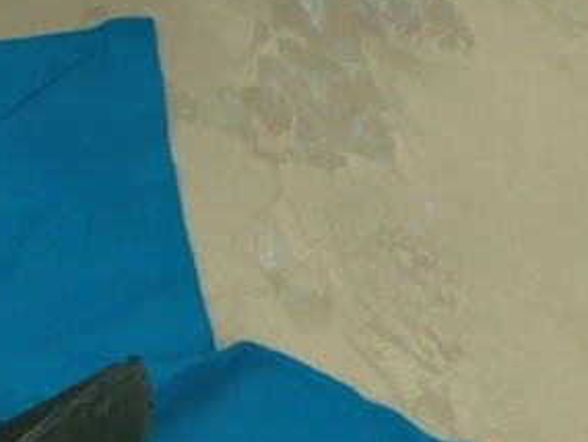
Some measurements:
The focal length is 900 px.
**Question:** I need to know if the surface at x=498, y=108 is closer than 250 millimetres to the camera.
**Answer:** no

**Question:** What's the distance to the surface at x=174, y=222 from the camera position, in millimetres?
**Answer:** The camera is 409 millimetres from the surface at x=174, y=222.

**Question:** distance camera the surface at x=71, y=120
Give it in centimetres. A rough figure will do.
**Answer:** Depth: 41 centimetres.

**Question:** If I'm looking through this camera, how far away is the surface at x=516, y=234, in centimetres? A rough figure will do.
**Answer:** Approximately 45 centimetres.

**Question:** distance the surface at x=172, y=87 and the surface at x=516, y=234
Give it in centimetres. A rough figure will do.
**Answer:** Around 18 centimetres, point to point.

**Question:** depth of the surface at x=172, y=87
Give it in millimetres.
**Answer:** Depth: 431 millimetres.

